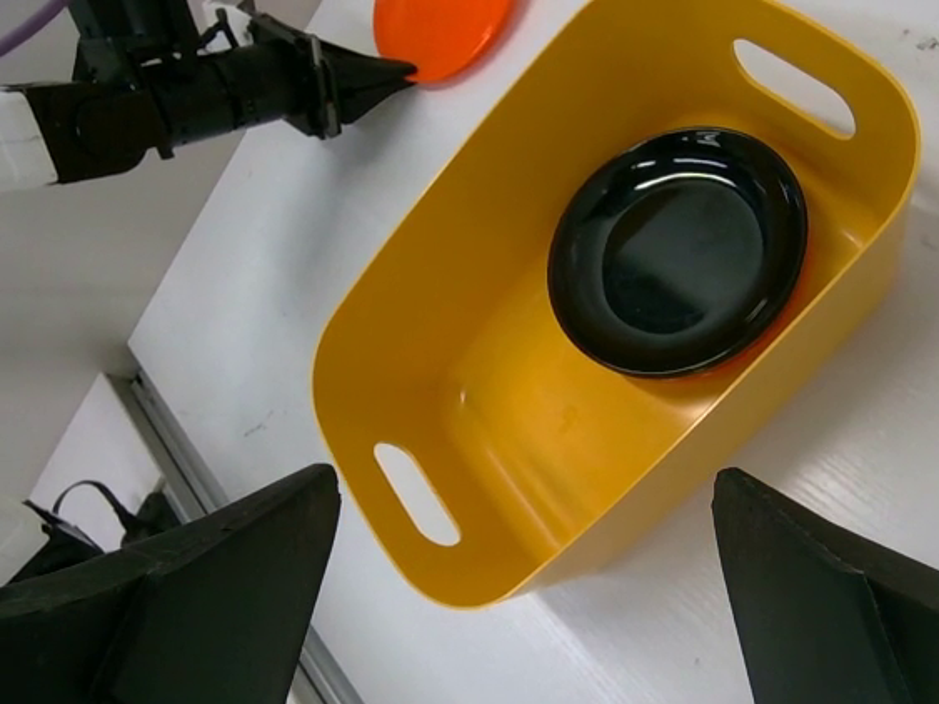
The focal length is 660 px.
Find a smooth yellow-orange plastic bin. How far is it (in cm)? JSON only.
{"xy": [554, 457], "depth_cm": 42.4}
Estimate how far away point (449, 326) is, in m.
0.441
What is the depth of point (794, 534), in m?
0.100
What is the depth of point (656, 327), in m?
0.381
